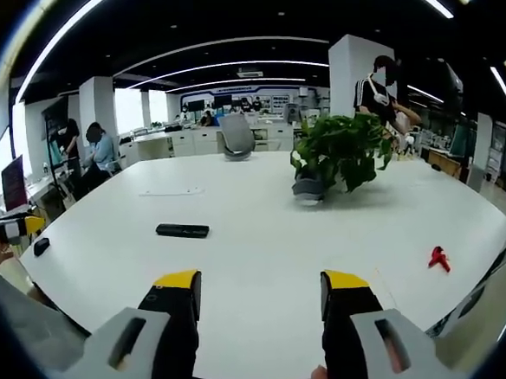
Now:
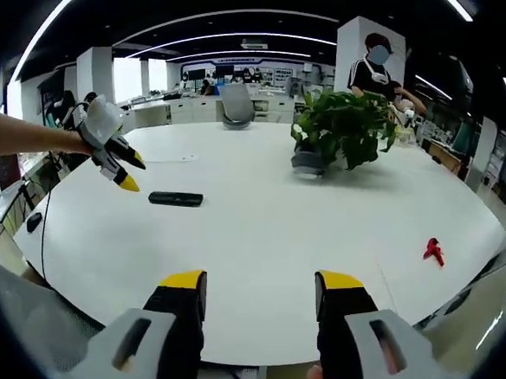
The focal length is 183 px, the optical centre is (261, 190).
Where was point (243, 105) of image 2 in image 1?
[243, 136]
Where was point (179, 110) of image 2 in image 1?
[181, 142]
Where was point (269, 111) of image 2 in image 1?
[269, 139]
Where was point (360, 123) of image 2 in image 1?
[355, 144]
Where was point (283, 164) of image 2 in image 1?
[285, 192]
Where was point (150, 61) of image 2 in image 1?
[150, 92]
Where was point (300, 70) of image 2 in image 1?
[296, 95]
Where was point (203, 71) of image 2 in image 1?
[202, 102]
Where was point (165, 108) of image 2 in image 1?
[166, 140]
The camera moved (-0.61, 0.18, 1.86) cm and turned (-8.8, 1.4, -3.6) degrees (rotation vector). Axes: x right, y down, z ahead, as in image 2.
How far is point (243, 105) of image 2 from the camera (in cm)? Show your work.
Same point in image 1: (243, 136)
Lens distortion: too large to triangulate
Estimated depth ≈ 161.8 cm
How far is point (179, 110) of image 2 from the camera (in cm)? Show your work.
Same point in image 1: (181, 142)
Lens distortion: too large to triangulate
Estimated depth ≈ 258.0 cm
